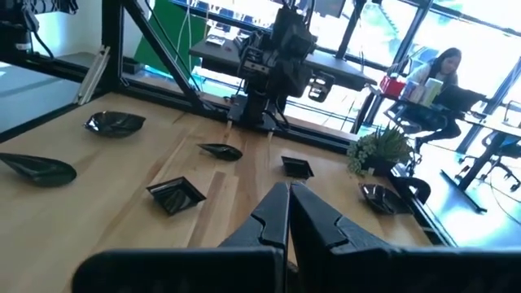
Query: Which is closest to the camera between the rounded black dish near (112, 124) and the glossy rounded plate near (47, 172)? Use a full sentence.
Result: Depth-wise, of the rounded black dish near (112, 124) and the glossy rounded plate near (47, 172), the nearer is the glossy rounded plate.
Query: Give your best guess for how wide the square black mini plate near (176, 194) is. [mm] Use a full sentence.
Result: In reality, the square black mini plate near (176, 194) is 58 mm wide.
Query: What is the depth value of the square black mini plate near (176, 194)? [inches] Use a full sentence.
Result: The square black mini plate near (176, 194) has a depth from the camera of 15.3 in.
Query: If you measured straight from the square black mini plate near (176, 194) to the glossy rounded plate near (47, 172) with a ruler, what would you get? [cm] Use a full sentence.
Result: The square black mini plate near (176, 194) and the glossy rounded plate near (47, 172) are 17.2 cm apart.
